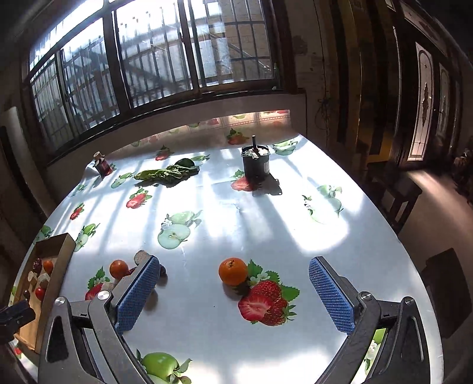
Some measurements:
- To pick up the lone tangerine located at (x=233, y=271), how wide is it across in centimetres?
- That'd be about 3.4 cm.
- Find the depth of the lone tangerine located at (x=233, y=271). Give it in centimetres.
- Roughly 19.5 cm.
